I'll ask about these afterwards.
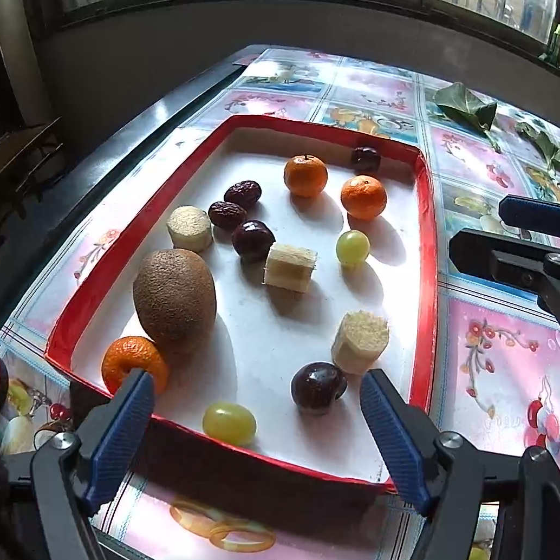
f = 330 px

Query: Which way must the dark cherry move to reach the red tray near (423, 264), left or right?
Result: Right.
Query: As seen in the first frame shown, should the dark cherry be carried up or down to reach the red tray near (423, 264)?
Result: Up.
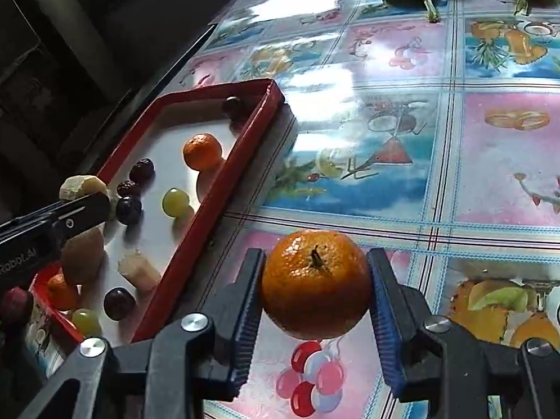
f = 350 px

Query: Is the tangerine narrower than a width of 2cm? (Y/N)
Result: N.
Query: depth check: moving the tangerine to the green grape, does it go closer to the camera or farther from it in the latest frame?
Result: Farther.
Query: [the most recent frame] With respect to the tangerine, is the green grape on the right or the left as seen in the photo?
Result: Left.
